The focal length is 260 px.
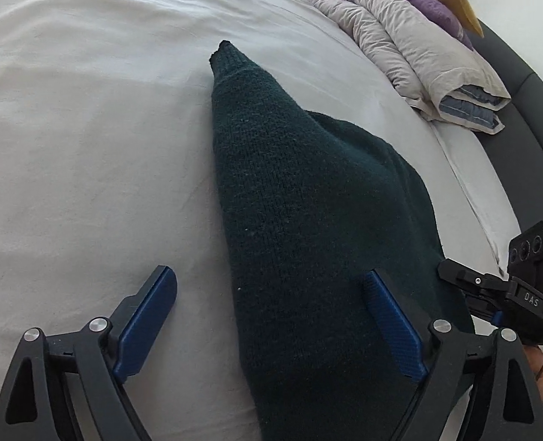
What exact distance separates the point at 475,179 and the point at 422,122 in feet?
1.158

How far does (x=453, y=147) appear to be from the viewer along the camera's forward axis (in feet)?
2.545

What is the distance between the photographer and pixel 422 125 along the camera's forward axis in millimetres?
598

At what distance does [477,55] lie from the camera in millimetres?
759

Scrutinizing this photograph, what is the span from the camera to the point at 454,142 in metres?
0.777

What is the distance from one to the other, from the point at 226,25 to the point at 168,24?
0.074 metres

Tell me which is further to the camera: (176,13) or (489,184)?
(489,184)

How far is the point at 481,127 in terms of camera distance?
2.702ft

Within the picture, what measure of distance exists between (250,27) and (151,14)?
130mm

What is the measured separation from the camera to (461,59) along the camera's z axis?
571 millimetres

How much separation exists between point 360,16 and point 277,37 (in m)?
0.812

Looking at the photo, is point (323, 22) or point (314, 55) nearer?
point (314, 55)

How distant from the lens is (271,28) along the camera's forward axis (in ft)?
0.918

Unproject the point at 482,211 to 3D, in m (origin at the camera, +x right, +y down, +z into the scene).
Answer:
(0.721, -0.012, 0.687)

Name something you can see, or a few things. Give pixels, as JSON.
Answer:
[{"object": "white bed", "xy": [64, 136]}, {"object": "dark green sweater", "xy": [312, 222]}]

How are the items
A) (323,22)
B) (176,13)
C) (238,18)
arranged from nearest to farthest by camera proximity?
(176,13), (238,18), (323,22)

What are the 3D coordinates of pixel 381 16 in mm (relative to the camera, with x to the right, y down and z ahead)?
(419, -751, 703)

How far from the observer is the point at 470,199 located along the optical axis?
66.2 centimetres
